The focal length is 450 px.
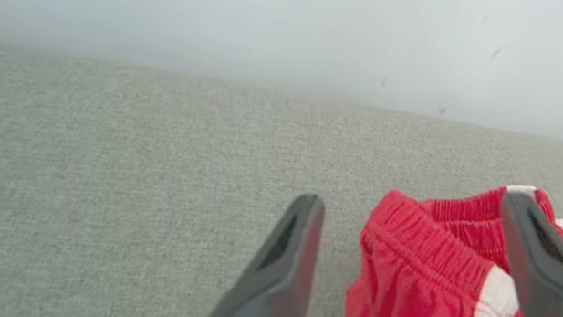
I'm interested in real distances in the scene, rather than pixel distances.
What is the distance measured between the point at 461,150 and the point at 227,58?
27.5 centimetres

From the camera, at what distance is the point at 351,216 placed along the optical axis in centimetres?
23.7

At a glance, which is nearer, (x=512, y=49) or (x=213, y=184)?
(x=213, y=184)

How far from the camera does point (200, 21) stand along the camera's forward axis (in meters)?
0.469

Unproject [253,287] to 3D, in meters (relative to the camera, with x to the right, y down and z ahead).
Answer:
(-0.005, 0.022, 0.080)

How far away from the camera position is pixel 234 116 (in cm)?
30.0

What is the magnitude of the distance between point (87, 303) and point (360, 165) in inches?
6.10

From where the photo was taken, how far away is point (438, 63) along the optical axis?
486 millimetres

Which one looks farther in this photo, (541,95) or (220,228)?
(541,95)

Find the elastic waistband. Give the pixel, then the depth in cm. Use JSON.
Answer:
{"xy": [422, 253], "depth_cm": 13.6}

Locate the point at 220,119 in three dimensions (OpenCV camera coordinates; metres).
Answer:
(-0.036, -0.024, 0.294)

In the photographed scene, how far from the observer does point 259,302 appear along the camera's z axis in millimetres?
77

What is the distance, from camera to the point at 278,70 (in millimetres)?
500

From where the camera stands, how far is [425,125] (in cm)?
33.6

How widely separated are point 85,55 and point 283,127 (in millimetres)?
285

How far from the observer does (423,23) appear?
456 mm

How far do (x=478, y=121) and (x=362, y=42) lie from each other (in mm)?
190

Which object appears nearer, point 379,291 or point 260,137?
point 379,291
